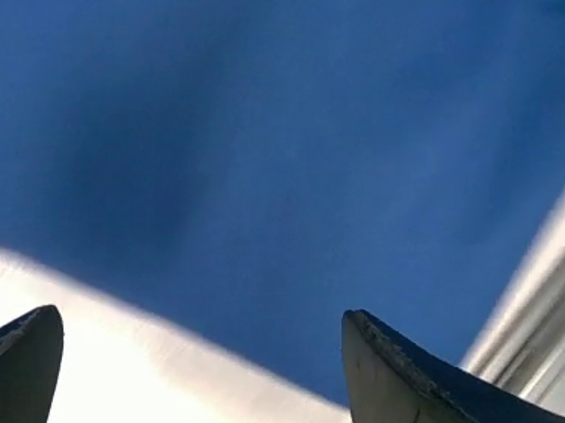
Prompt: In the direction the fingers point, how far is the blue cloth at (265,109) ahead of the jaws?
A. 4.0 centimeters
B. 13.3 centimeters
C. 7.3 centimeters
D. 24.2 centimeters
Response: B. 13.3 centimeters

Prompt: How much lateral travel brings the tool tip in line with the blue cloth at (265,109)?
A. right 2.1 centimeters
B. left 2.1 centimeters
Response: A. right 2.1 centimeters

